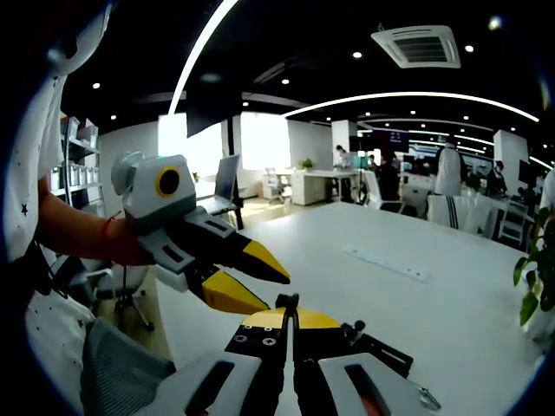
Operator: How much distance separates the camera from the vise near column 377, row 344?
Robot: approximately 0.25 m
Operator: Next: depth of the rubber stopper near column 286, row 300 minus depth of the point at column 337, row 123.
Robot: approximately -5.51 m
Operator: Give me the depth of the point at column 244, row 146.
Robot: approximately 4.58 m
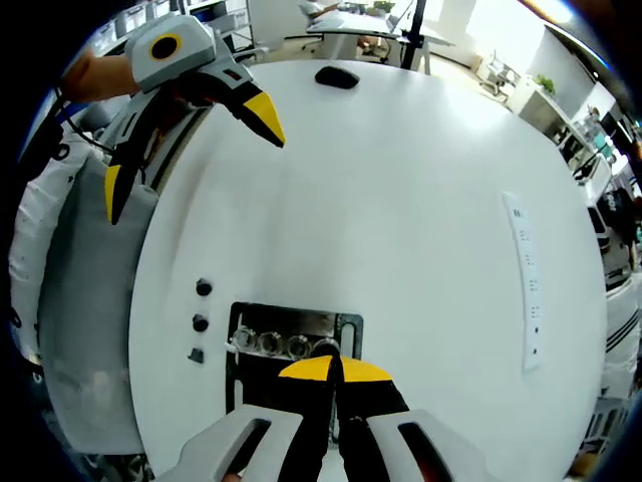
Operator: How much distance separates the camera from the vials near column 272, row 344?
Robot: approximately 0.15 m
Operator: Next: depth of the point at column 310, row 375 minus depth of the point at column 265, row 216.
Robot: approximately -0.16 m
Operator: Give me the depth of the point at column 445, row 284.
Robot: approximately 0.22 m
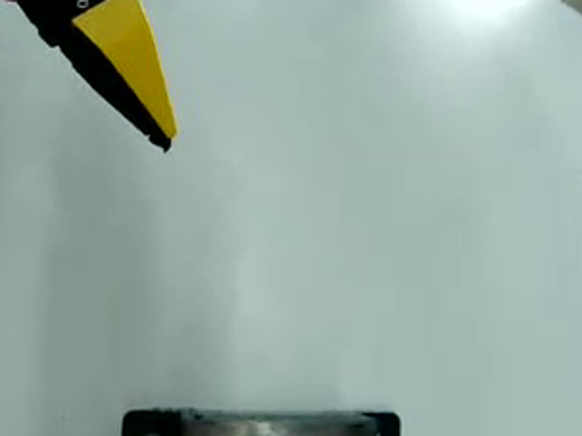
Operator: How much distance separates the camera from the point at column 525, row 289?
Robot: approximately 0.24 m
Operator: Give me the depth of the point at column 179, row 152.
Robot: approximately 0.23 m
